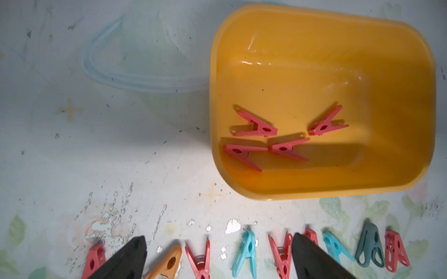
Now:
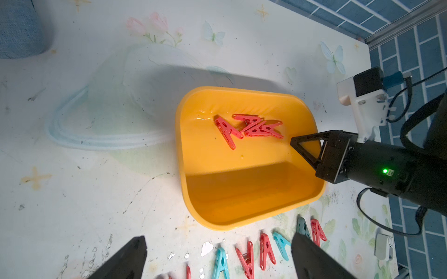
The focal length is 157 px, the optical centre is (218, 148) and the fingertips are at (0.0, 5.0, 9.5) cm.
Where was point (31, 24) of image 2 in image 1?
out of view
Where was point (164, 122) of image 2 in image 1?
[200, 66]
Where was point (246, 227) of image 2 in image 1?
[287, 215]
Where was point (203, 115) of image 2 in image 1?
[251, 57]
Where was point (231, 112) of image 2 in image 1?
[291, 55]
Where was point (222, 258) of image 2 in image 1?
[250, 243]
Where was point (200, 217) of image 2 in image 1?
[231, 181]
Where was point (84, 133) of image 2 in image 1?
[115, 69]
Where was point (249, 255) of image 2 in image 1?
[285, 250]
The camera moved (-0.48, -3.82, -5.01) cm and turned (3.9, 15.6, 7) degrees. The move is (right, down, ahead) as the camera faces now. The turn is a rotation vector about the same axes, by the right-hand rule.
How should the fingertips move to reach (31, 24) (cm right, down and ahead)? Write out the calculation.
In image 1: out of view, so can't triangulate
Estimated depth ≈ 16.3 cm
Right of the camera ≈ -19.4 cm
Down from the camera ≈ -12.2 cm
Offset = (right, down, depth) - fingertips = (-19.4, -12.2, 16.3) - (0.0, 5.0, 9.5) = (-19.4, -17.2, 6.8) cm
Between the fingers? no
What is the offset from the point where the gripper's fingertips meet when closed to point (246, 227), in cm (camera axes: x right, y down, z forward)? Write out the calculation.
In image 1: (287, 215)
Lens distortion: small, but non-square pixels can throw off triangulation
Estimated depth ≈ 28.0 cm
Right of the camera ≈ 5.0 cm
Down from the camera ≈ 13.1 cm
Offset = (right, down, depth) - fingertips = (5.0, 13.1, 28.0) - (0.0, 5.0, 9.5) = (5.0, 8.1, 18.5) cm
Between the fingers? no
